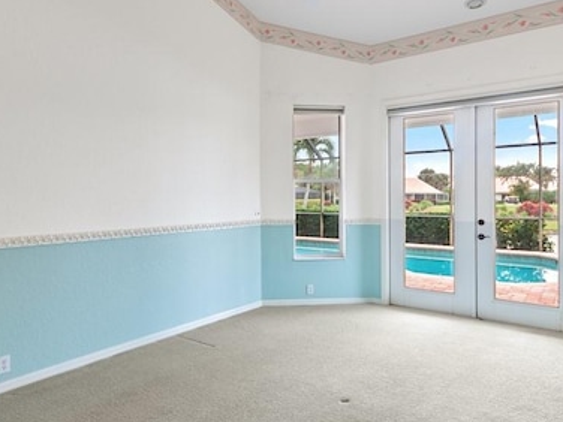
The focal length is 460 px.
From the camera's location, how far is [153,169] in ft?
13.1

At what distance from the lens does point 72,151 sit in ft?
10.7

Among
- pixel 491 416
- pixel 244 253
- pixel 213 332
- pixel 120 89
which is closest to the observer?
pixel 491 416

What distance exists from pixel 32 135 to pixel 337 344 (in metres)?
2.99

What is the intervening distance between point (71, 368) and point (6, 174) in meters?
1.49

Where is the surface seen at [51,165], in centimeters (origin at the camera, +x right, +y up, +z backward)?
(-163, 32, -313)

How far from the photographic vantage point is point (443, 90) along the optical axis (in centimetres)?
523

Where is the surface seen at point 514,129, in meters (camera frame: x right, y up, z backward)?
(2.38, 0.86, -4.92)

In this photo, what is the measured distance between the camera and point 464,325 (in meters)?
4.93

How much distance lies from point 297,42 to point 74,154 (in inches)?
125

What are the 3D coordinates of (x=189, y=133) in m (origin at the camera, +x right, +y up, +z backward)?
(-0.90, 0.75, -4.37)

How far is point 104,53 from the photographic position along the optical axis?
11.3 ft

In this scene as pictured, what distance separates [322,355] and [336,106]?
300 centimetres

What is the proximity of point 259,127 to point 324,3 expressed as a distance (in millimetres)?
1535

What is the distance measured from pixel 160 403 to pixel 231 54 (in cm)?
351

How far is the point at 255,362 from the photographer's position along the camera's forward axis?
3694 mm

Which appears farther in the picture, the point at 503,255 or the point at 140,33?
the point at 503,255

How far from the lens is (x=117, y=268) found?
369cm

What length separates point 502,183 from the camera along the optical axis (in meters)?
5.01

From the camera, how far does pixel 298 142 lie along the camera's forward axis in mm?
5659

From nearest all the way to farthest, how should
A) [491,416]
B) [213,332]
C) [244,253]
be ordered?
[491,416] → [213,332] → [244,253]

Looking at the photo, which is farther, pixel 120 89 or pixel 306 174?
pixel 306 174
